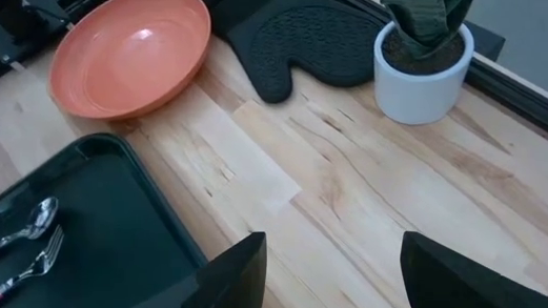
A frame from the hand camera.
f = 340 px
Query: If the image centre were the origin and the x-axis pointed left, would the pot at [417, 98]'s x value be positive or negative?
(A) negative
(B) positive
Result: (A) negative
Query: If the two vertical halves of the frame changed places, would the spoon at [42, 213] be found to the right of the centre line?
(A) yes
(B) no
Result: (A) yes
